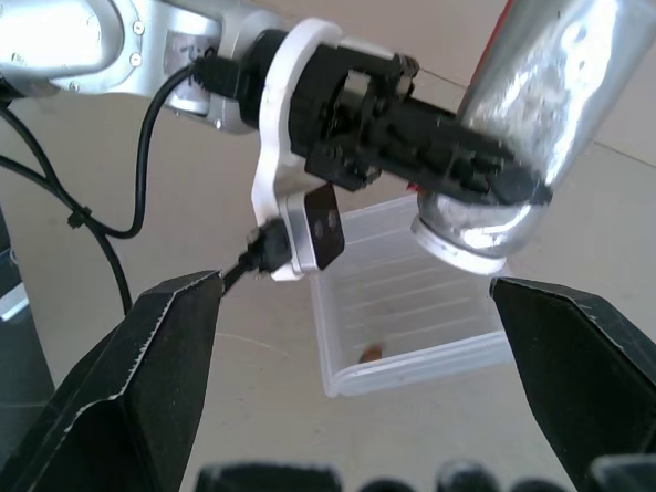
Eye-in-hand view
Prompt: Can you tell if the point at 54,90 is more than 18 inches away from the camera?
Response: no

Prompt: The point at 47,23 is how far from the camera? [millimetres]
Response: 192 millimetres

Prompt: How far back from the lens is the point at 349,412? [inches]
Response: 9.6 inches

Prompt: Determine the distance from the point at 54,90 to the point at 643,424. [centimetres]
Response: 26.6 centimetres

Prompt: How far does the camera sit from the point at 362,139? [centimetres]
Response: 17.9 centimetres

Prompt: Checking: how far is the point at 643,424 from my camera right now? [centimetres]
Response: 6.1 centimetres

